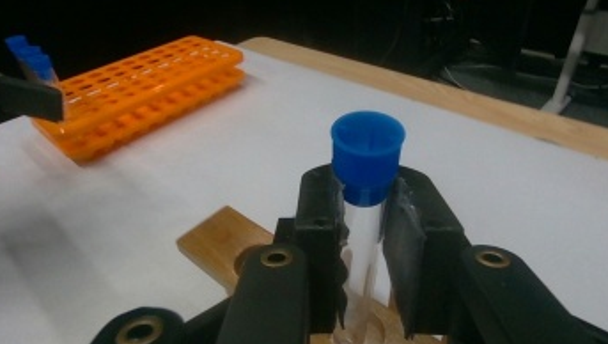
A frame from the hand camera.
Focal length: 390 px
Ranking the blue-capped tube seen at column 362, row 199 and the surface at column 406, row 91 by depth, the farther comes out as the surface at column 406, row 91.
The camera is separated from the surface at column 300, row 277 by six centimetres.
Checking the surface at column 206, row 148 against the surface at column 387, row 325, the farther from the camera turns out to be the surface at column 206, row 148.
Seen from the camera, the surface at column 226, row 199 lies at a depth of thirty-six centimetres.
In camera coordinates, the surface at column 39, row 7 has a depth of ninety-five centimetres.
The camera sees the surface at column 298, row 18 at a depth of one hundred seventy-two centimetres.
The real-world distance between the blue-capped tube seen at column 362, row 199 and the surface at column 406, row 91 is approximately forty-seven centimetres.
